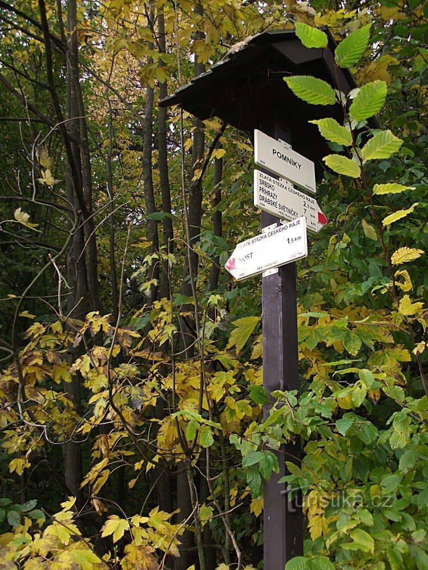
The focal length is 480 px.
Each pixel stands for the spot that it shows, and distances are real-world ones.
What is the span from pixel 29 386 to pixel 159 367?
84 cm

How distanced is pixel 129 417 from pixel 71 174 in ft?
6.70

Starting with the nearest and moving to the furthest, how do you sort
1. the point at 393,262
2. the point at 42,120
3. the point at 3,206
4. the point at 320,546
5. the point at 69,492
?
the point at 393,262, the point at 320,546, the point at 69,492, the point at 42,120, the point at 3,206

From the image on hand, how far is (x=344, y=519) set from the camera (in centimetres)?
136

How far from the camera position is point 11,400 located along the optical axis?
2824mm

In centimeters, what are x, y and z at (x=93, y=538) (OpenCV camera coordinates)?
(-88, 185, 348)

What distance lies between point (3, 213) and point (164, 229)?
10.2 ft

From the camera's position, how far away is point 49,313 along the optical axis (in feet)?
19.1

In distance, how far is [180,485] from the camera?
3.43 meters

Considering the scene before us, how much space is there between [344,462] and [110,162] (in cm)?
366

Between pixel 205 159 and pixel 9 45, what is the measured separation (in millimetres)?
4188

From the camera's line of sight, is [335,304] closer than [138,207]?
Yes

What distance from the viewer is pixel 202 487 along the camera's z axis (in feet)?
12.0

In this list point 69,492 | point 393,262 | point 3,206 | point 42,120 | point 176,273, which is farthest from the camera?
point 3,206

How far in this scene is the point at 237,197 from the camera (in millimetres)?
4176

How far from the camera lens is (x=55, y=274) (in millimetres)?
4953

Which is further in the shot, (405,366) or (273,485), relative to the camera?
(405,366)

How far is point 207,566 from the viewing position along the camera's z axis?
11.7 ft

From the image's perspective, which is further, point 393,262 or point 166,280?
point 166,280

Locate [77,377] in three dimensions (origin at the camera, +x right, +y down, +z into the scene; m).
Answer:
(-1.00, 0.67, 3.49)

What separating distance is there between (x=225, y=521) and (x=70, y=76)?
3.66m

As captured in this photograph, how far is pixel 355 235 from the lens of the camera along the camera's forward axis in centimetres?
231

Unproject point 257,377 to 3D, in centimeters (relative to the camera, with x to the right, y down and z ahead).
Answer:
(24, 51, 263)
